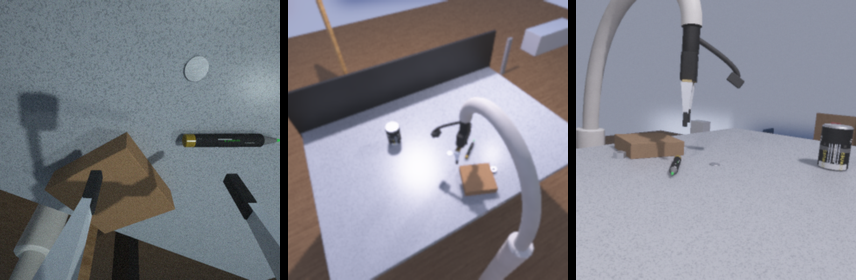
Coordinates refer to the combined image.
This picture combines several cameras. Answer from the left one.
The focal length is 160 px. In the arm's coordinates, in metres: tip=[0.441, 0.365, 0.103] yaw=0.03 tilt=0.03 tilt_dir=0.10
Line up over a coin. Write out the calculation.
Coin: pixel (196, 68)
Going straight down, the gripper lands at: (152, 128)
Gap right in the image ≈ 0.042 m
Gap up in the image ≈ 0.075 m
Image right, in the arm's axes = (cos(yaw), sin(yaw)) = (cos(0.03), sin(0.03)) = (1.000, 0.030)
Image up, in the arm's axes = (-sin(yaw), cos(yaw)) = (-0.030, 1.000)
Move = gap right × image right + gap up × image up = 0.042 × (1.000, 0.030) + 0.075 × (-0.030, 1.000) = (0.040, 0.076) m
Target = tip + move = (0.441, 0.365) + (0.040, 0.076) = (0.481, 0.441) m
Distance to move = √(0.040² + 0.076²) = 0.086 m
Lined up to begin with (within 0.02 m)? 0.086 ≥ 0.02, so no
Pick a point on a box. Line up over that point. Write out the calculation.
Box: pixel (120, 187)
Going straight down, the gripper lands at: (152, 128)
Gap right in the image ≈ -0.043 m
Gap up in the image ≈ -0.073 m
Image right, in the arm's axes = (cos(yaw), sin(yaw)) = (cos(0.03), sin(0.03)) = (1.000, 0.030)
Image up, in the arm's axes = (-sin(yaw), cos(yaw)) = (-0.030, 1.000)
Move = gap right × image right + gap up × image up = -0.043 × (1.000, 0.030) + (-0.073) × (-0.030, 1.000) = (-0.041, -0.074) m
Target = tip + move = (0.441, 0.365) + (-0.041, -0.074) = (0.400, 0.291) m
Distance to move = √((-0.041)² + (-0.074)²) = 0.085 m
Lined up to begin with (within 0.02 m)? 0.085 ≥ 0.02, so no
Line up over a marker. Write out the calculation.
Marker: pixel (226, 140)
Going straight down, the gripper lands at: (152, 128)
Gap right in the image ≈ 0.095 m
Gap up in the image ≈ -0.008 m
Image right, in the arm's axes = (cos(yaw), sin(yaw)) = (cos(0.03), sin(0.03)) = (1.000, 0.030)
Image up, in the arm's axes = (-sin(yaw), cos(yaw)) = (-0.030, 1.000)
Move = gap right × image right + gap up × image up = 0.095 × (1.000, 0.030) + (-0.008) × (-0.030, 1.000) = (0.095, -0.005) m
Target = tip + move = (0.441, 0.365) + (0.095, -0.005) = (0.536, 0.360) m
Distance to move = √(0.095² + (-0.005)²) = 0.095 m
Lined up to begin with (within 0.02 m)? 0.095 ≥ 0.02, so no
